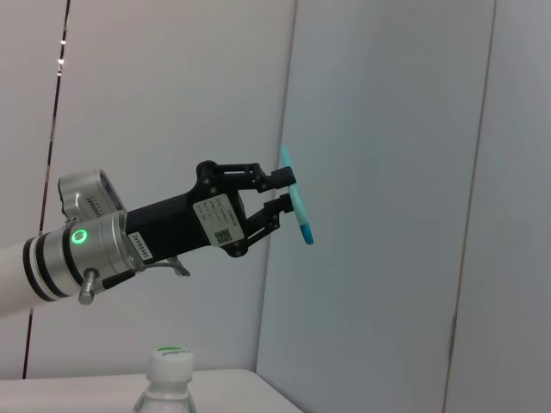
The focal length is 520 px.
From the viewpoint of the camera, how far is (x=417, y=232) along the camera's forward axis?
61.4cm

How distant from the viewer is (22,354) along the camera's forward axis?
765 mm

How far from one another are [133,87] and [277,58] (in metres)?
0.257

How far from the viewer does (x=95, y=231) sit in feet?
1.359

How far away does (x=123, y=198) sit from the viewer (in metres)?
0.821

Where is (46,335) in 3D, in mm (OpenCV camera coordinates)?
(-346, 189, 775)

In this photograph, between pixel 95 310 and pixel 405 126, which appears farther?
pixel 95 310

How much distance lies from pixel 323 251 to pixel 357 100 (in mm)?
225

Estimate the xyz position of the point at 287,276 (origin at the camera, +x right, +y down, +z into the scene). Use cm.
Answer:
(1.0, 11.3, 85.3)

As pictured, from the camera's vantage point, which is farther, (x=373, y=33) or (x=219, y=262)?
(x=219, y=262)

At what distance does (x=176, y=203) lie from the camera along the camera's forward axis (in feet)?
1.382

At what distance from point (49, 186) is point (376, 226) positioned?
1.543ft

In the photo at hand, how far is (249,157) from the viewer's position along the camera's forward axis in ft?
2.964

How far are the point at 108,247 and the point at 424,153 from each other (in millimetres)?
381

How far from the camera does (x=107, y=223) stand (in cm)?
41.6

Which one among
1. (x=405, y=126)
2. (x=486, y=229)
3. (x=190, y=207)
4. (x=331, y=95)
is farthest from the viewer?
(x=331, y=95)

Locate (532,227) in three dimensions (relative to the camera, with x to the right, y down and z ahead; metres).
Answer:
(0.234, 0.018, 0.491)

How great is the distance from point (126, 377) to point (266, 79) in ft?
1.778

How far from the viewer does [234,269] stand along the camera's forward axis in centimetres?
89.1

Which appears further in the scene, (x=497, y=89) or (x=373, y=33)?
(x=373, y=33)

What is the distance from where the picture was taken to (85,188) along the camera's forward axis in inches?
16.81

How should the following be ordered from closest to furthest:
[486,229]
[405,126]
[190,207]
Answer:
1. [190,207]
2. [486,229]
3. [405,126]

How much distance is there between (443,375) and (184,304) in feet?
1.469
